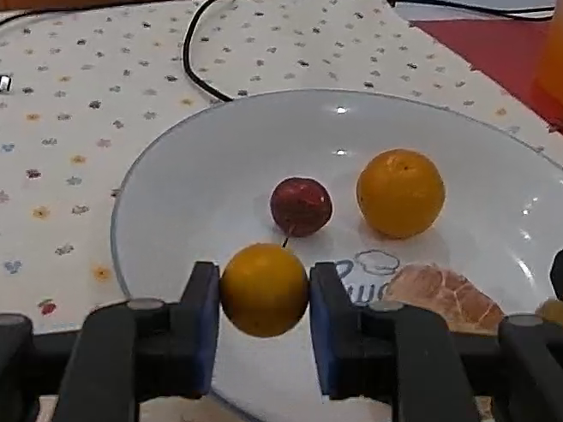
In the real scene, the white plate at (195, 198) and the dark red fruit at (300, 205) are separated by 4.4 centimeters, point to point.
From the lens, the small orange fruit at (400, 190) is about 26.6 centimeters away.
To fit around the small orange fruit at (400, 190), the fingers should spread 3.8 centimeters.
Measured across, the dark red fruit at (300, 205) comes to 2.6 centimeters.
